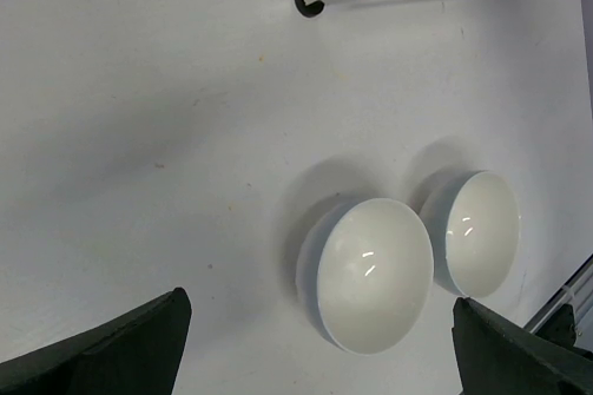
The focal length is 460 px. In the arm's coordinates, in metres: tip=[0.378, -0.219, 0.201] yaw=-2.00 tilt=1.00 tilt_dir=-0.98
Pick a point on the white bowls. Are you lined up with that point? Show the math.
White bowls: at (369, 274)
Where the gripper would land if lowered straight down: (146, 259)
Offset right in the picture ≈ 0.178 m
Offset up in the picture ≈ -0.021 m
Picture right, in the arm's axes = (cos(yaw), sin(yaw)) = (cos(-2.00), sin(-2.00)) = (-0.416, -0.909)
Picture up, in the arm's axes = (-sin(yaw), cos(yaw)) = (0.909, -0.416)
Move = offset right × picture right + offset up × picture up = 0.178 × (-0.416, -0.909) + (-0.021) × (0.909, -0.416) = (-0.093, -0.153) m
Target = tip + move = (0.378, -0.219) + (-0.093, -0.153) = (0.285, -0.372) m
Length of the move = √((-0.093)² + (-0.153)²) = 0.179 m
Lined up (within 0.02 m)? 0.179 ≥ 0.02, so no
